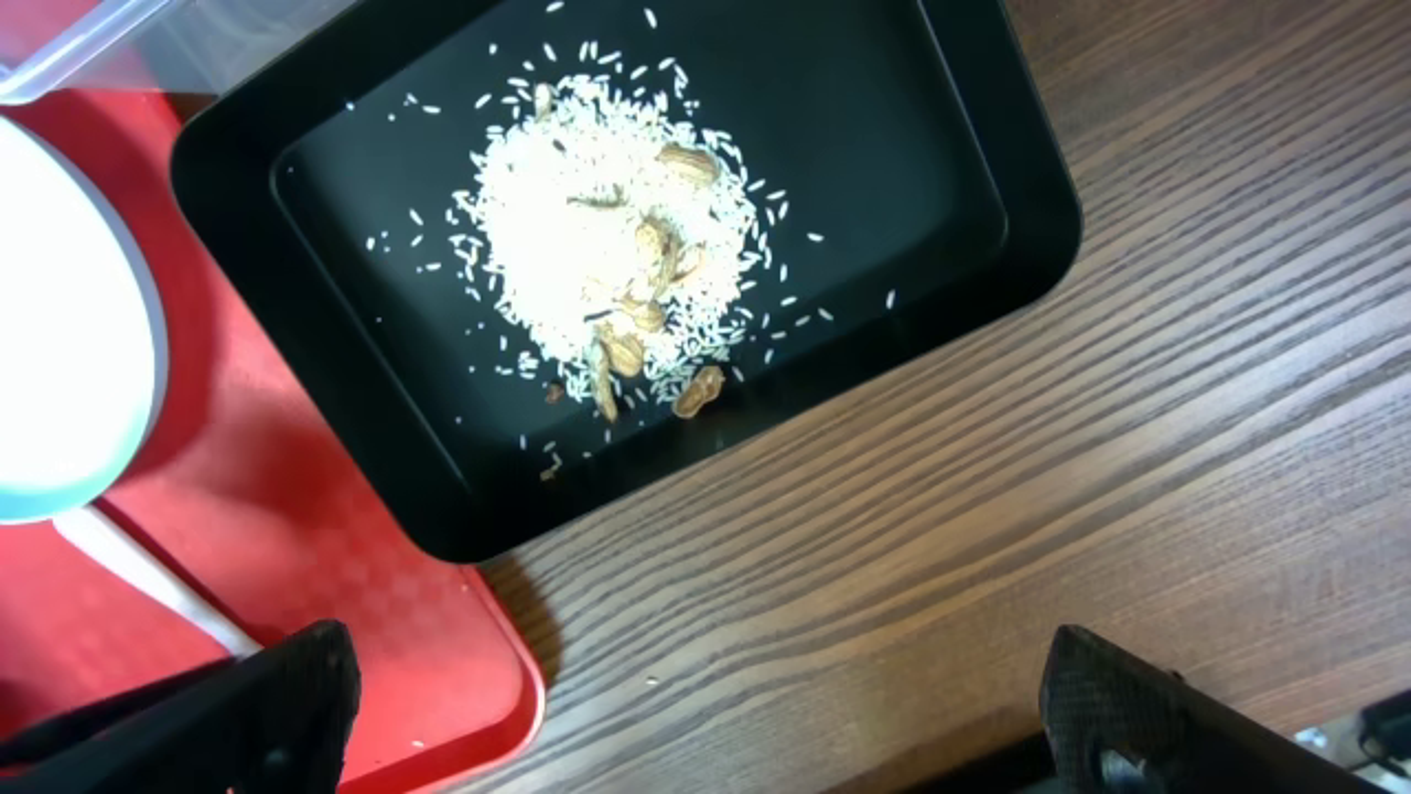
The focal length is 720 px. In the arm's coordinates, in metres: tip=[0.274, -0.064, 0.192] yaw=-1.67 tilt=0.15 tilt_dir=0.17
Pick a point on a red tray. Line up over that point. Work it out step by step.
Red tray: pixel (243, 497)
Going straight down, the gripper lands at: (721, 340)
Error right in the image: about -0.218 m
Error up in the image: about -0.077 m
Image right, in the arm's axes = (cos(yaw), sin(yaw)) = (cos(-1.67), sin(-1.67)) = (-0.099, -0.995)
Image up, in the arm's axes = (-sin(yaw), cos(yaw)) = (0.995, -0.099)
Move = error right * image right + error up * image up = -0.218 * (-0.099, -0.995) + (-0.077) * (0.995, -0.099) = (-0.055, 0.225) m
Target = tip + move = (0.274, -0.064) + (-0.055, 0.225) = (0.219, 0.161) m
Length of the move = sqrt((-0.055)^2 + 0.225^2) = 0.232 m
Lined up before the move (within 0.02 m)? 0.232 >= 0.02, so no
